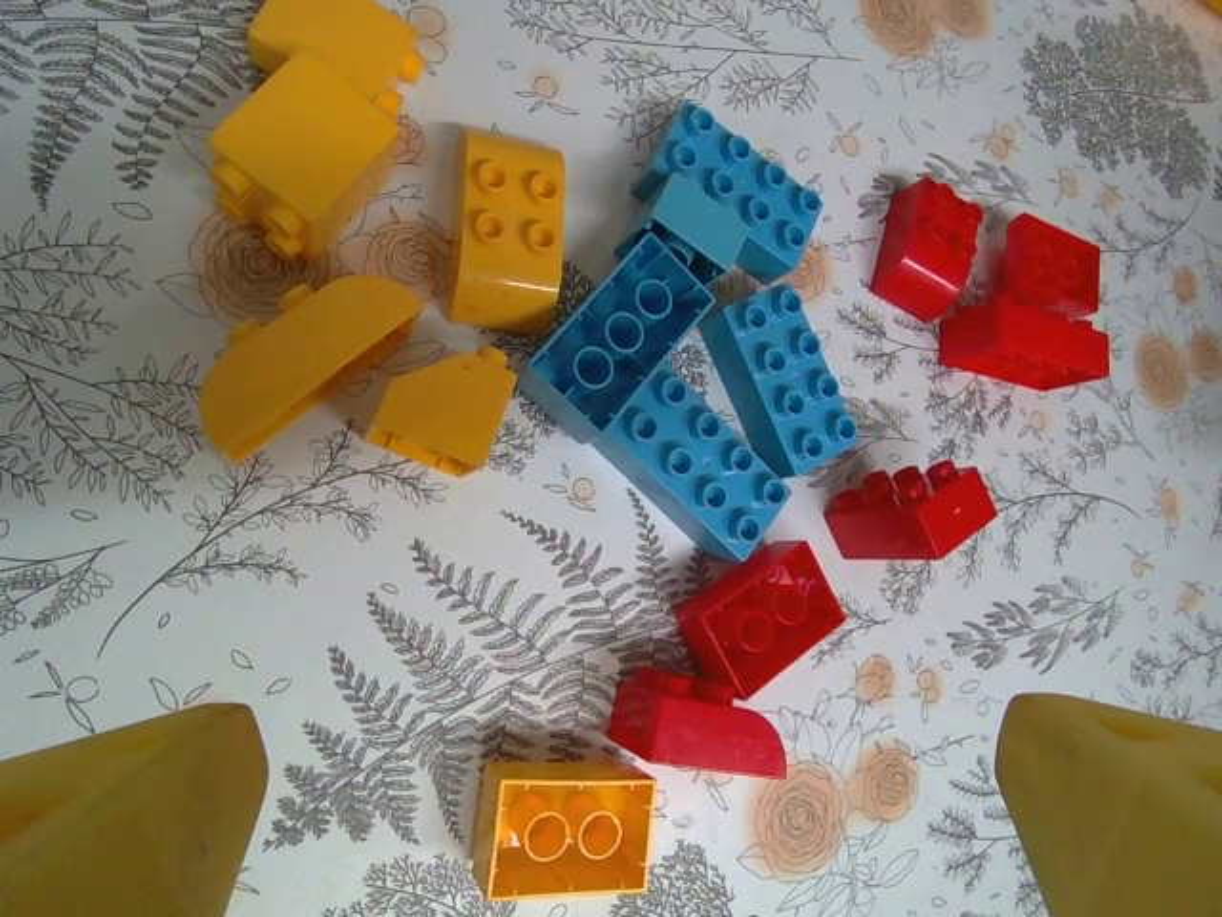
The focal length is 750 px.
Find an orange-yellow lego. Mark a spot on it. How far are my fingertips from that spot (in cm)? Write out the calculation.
Where the fingertips would meet: pixel (631, 732), depth ≈ 9.4 cm
Orange-yellow lego: pixel (281, 363), depth ≈ 18.6 cm
Forward = object depth - fingertip depth = 18.6 - 9.4 = 9.2 cm
Right of the fingertips ≈ -8.6 cm
Down from the fingertips ≈ -5.8 cm
Total distance = √(forward² + right² + down²) = √(9.2² + (-8.6)² + (-5.8)²) = 13.9 cm
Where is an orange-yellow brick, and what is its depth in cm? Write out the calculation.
Pixel: (510, 180)
Edge pixels: (503, 330), (515, 141)
Size in the image = √((515 - 503)² + (330 - 141)²) = 189 px
Actual size ≈ 5.9 cm
Depth = focal length · actual size / size in the image = 750 · 5.9 / 189 = 23.4 cm
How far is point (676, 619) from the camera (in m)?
0.25
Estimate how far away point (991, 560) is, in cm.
31.2
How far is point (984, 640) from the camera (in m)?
0.30
